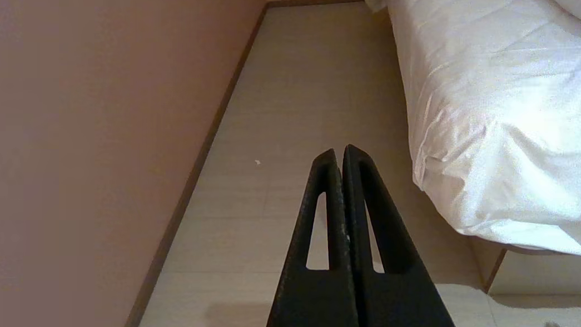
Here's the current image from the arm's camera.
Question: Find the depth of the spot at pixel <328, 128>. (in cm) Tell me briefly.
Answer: Looking through the camera, the spot at pixel <328, 128> is about 146.8 cm away.

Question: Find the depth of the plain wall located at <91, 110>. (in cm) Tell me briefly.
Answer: Looking through the camera, the plain wall located at <91, 110> is about 81.7 cm away.

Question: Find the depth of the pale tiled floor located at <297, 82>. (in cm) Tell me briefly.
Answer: Looking through the camera, the pale tiled floor located at <297, 82> is about 177.0 cm away.

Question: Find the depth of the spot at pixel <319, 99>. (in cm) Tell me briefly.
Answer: Looking through the camera, the spot at pixel <319, 99> is about 163.1 cm away.

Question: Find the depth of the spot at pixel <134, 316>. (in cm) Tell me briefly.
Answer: Looking through the camera, the spot at pixel <134, 316> is about 91.6 cm away.

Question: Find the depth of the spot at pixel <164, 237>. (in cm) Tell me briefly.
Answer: Looking through the camera, the spot at pixel <164, 237> is about 108.3 cm away.

